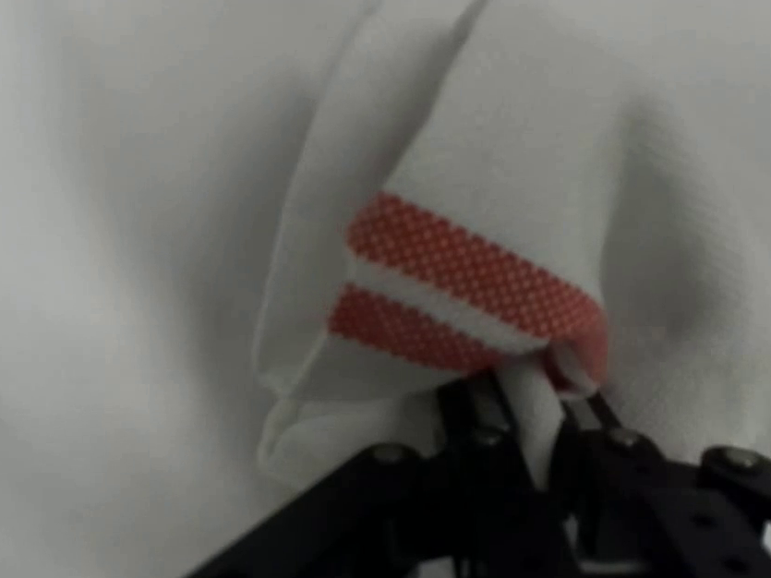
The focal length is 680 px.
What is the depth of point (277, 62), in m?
0.178
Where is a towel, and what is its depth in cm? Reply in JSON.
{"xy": [515, 238], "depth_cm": 13.5}
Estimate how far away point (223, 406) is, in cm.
20.7
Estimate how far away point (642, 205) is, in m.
0.155
